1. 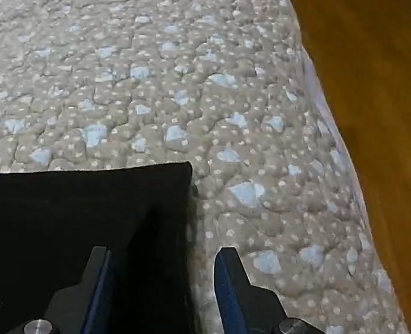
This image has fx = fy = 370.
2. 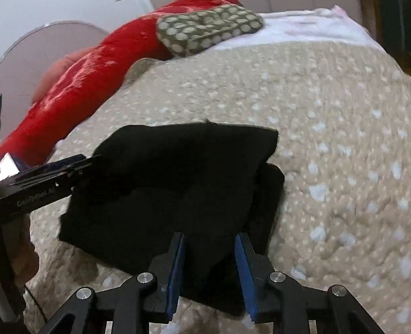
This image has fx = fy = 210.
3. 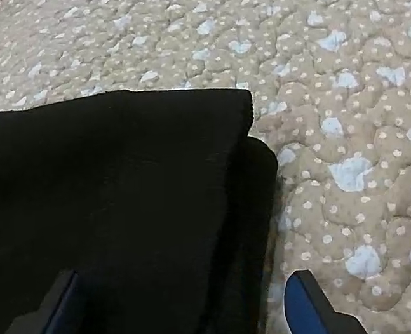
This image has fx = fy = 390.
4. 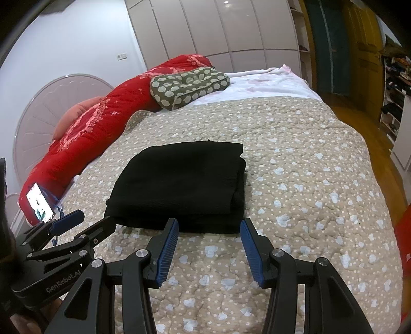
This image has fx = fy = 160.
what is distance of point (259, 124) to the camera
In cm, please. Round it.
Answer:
36 cm
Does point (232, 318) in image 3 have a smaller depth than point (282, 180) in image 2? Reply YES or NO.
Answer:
YES
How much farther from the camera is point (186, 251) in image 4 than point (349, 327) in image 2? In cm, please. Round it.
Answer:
14 cm
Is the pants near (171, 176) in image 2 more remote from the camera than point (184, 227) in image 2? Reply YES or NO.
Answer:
YES
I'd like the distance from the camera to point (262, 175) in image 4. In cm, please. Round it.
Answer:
24 cm
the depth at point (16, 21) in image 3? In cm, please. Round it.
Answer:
48 cm
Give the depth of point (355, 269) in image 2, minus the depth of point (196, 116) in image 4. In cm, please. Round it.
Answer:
-39 cm
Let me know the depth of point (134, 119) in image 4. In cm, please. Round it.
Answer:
60 cm
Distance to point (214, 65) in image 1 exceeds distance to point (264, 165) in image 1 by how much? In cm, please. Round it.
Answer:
6 cm
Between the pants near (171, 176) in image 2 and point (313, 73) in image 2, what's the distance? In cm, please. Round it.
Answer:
30 cm
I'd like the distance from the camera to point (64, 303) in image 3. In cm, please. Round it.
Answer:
10 cm
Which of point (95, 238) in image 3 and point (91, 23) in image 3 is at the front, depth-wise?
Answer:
point (95, 238) in image 3
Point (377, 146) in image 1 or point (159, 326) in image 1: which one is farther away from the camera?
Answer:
point (377, 146) in image 1
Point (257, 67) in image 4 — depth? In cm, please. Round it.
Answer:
152 cm
